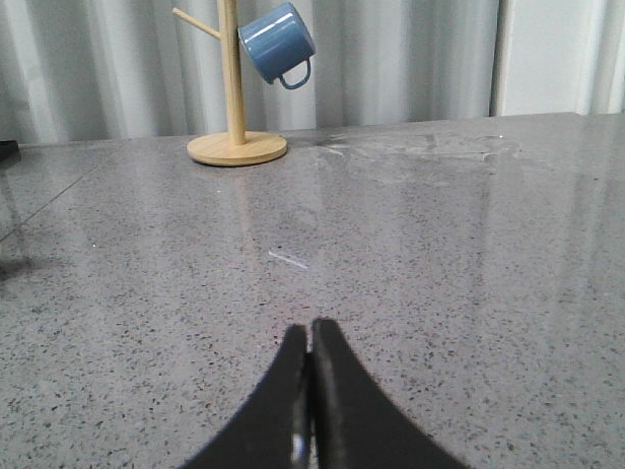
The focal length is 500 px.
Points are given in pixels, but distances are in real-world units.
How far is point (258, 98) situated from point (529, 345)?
0.600 m

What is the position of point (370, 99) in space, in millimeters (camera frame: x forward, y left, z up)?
(784, -92, 212)

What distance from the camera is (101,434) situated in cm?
22.1

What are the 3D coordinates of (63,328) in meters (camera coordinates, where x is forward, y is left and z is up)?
(0.297, 0.147, -0.055)

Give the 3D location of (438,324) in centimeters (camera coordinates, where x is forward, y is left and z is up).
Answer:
(28.5, -7.1, -5.1)

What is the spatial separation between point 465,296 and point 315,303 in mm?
93

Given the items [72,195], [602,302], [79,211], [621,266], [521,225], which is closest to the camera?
[602,302]

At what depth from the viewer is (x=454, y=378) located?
24.5cm

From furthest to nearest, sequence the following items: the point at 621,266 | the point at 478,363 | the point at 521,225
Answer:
1. the point at 521,225
2. the point at 621,266
3. the point at 478,363

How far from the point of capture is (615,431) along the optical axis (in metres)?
0.211

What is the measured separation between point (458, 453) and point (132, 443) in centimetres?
13.6

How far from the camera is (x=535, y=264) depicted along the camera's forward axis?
34.5cm

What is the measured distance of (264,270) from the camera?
35.1cm

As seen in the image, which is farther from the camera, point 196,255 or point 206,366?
point 196,255

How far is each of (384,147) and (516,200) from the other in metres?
0.226

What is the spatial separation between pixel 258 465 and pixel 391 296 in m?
0.256

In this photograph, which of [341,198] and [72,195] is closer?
[341,198]

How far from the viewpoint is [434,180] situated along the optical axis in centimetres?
51.6

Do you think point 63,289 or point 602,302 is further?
point 63,289

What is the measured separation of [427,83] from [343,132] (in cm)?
16.9

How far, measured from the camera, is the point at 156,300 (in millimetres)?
321

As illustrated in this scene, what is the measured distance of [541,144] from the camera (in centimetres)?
62.0

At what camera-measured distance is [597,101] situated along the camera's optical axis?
0.766m
